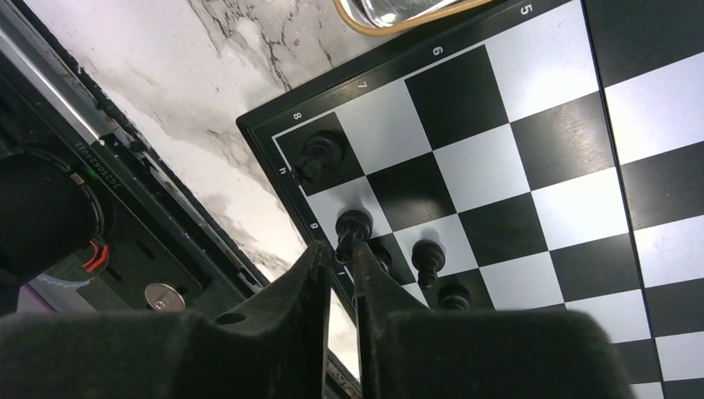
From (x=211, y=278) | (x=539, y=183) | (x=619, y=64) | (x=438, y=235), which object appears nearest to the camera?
(x=619, y=64)

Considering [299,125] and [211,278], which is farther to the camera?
[211,278]

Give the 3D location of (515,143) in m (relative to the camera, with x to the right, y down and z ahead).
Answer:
(0.065, -0.022, 0.143)

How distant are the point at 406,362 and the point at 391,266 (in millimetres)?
153

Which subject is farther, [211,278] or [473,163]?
[211,278]

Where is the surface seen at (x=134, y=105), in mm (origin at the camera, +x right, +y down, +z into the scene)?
(-115, -50, 191)

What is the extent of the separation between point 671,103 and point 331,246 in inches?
5.83

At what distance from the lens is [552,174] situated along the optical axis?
5.71 inches

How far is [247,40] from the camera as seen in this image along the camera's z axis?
16.3 cm

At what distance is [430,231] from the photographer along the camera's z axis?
0.17 meters

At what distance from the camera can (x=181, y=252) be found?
0.23 metres

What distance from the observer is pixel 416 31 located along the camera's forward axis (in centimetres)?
13.3

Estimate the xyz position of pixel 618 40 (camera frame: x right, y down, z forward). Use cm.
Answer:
(9.0, -5.4, 12.0)

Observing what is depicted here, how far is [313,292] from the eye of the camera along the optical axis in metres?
0.10

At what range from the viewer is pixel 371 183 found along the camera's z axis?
0.16 meters

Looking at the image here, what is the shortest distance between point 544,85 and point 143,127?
19.5cm

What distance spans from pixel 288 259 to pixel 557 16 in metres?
0.17

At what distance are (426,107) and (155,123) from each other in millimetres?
144

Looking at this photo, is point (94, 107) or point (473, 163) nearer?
point (473, 163)

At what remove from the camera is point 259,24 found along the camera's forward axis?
6.25 inches

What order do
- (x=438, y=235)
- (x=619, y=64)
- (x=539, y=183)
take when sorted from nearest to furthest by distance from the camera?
1. (x=619, y=64)
2. (x=539, y=183)
3. (x=438, y=235)

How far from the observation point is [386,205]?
0.550ft

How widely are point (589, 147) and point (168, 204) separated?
0.22 m
